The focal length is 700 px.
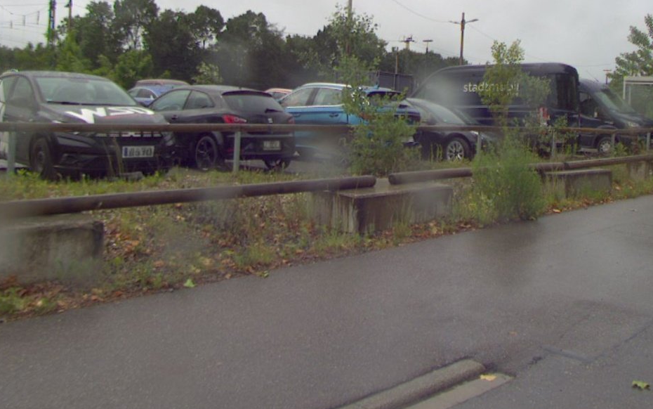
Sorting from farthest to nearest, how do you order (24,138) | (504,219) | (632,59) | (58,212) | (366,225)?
1. (632,59)
2. (24,138)
3. (504,219)
4. (366,225)
5. (58,212)

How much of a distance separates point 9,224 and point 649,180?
10.6 m

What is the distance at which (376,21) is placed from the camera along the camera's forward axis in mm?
11167

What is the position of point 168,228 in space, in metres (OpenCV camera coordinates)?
(-1.40, 0.20, 6.32)

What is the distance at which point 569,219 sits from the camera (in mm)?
8270

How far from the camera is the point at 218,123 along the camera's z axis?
9.31 m

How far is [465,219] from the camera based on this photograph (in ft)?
25.9

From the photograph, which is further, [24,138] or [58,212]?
[24,138]

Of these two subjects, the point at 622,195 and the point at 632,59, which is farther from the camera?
the point at 632,59

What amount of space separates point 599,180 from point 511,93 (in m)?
3.56

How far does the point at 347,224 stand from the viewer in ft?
23.5

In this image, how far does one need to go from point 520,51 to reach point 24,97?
9.00 m

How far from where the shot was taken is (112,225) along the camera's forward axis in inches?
248

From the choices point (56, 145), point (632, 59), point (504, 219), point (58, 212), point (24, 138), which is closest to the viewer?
point (58, 212)

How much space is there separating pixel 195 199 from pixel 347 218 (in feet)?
5.46

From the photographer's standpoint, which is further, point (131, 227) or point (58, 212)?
point (131, 227)

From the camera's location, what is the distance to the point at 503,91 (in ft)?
45.2

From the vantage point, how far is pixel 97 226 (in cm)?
518

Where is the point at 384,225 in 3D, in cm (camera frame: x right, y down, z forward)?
(61, 21, 738)

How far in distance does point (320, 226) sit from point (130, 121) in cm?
303

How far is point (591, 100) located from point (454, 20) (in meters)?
30.9

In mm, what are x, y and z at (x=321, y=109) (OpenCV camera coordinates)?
(-98, -1796, 13629)

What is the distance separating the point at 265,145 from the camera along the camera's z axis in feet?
37.2
